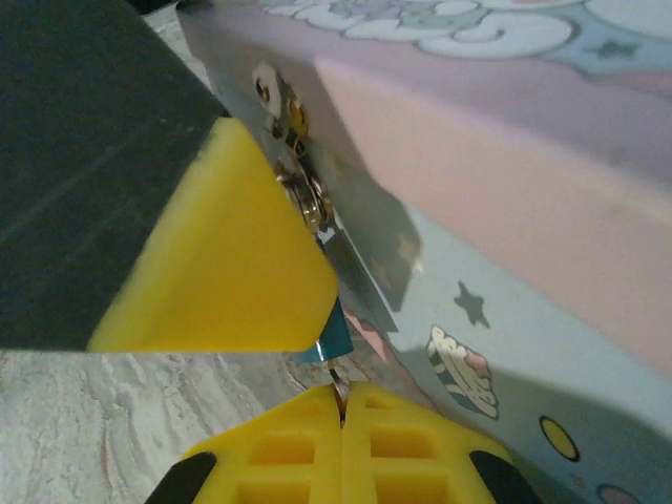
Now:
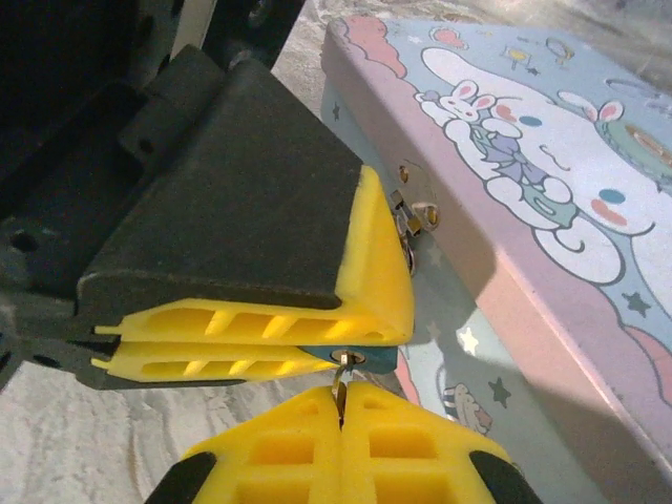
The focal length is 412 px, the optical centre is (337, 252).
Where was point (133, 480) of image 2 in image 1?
[105, 471]
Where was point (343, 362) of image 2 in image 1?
moved
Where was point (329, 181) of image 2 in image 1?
moved
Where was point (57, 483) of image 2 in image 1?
[49, 484]
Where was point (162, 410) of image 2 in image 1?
[128, 406]
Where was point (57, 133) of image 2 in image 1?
out of view
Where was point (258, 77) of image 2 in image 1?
moved
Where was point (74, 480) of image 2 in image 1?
[61, 479]
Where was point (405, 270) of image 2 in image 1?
moved
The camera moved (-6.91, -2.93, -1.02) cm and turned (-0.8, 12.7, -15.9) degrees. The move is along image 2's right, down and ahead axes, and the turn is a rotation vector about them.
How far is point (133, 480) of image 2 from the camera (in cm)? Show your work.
Match in image 1: (105, 471)
Lens distortion: small
With the camera's turn undone = (105, 471) rotated by (0.8, -12.7, 15.9) degrees = (-97, 406)
Disparity in x = -97 - 133 = -230 px
Pixels from centre = -97 - 337 = -434 px
Depth = (focal length * move right - pixels from centre * move ahead) / disparity = (412 * (-6.91) - (-434) * (-1.02)) / (-230) = (-2846.92 - 442.68) / (-230) = -3289.6 / (-230) = 14.3 cm
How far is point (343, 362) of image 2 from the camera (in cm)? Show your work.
Match in image 1: it moved, so can't triangulate
Depth by eye ≈ 9.6 cm
